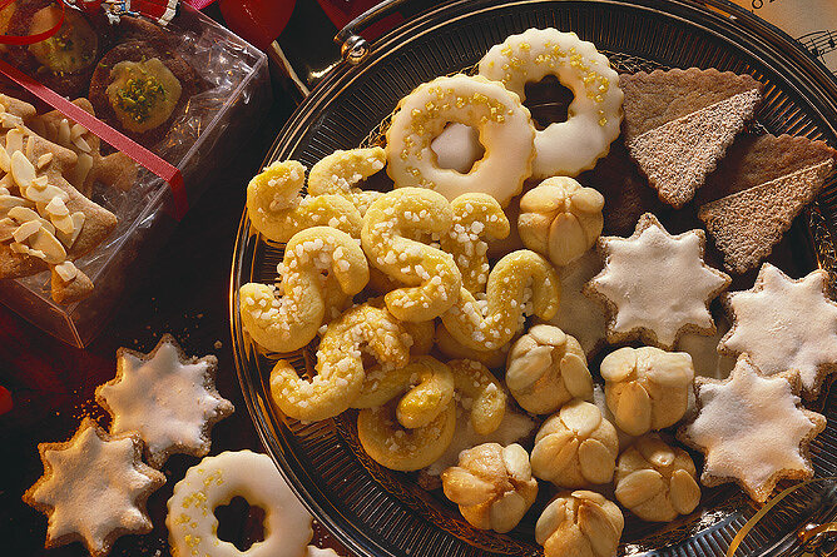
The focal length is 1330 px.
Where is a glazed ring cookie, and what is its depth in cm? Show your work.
Pixel: (573, 76)
Edges: (526, 31), (598, 159)
Apparent span = √((598 − 526)² + (159 − 31)²) = 147 px
Physical span ≈ 6.1 cm
Depth = focal length × physical span / apparent span = 1330 × 6.1 / 147 = 55.2 cm
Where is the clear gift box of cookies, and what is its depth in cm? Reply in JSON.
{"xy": [14, 97], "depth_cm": 59.2}
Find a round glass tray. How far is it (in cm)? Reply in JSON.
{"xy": [821, 232], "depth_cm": 55.7}
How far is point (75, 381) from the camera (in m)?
0.617
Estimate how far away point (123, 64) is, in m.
0.587
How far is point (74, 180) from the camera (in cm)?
58.1
